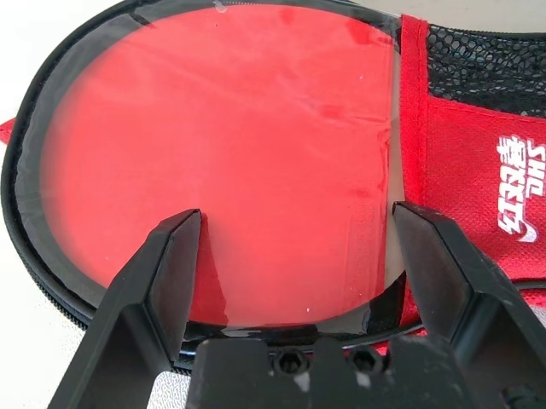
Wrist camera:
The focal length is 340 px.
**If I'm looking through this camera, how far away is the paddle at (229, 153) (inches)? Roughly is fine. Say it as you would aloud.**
Five inches

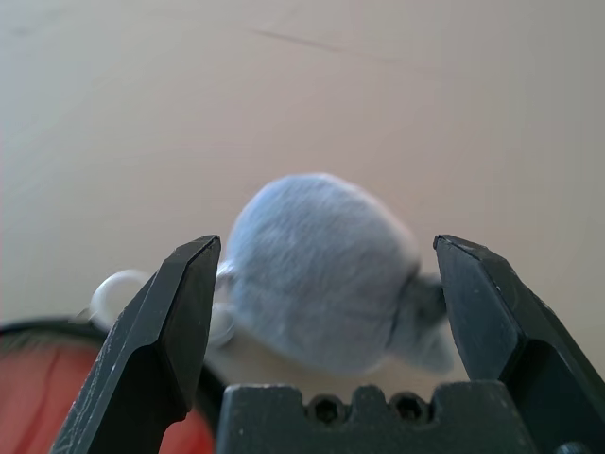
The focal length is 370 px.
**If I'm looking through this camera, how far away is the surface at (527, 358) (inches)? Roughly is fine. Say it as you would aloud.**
Three inches

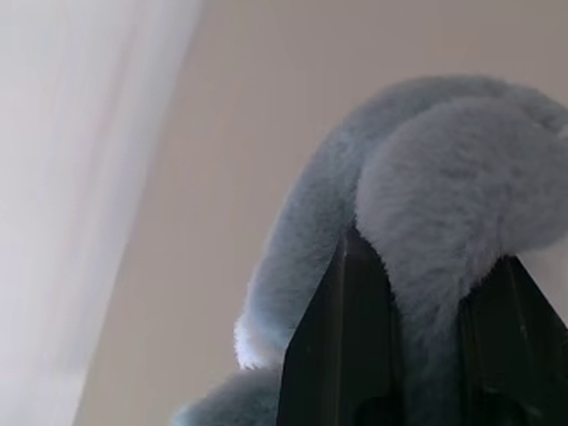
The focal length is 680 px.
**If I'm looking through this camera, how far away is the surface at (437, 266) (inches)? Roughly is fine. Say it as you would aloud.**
Four inches

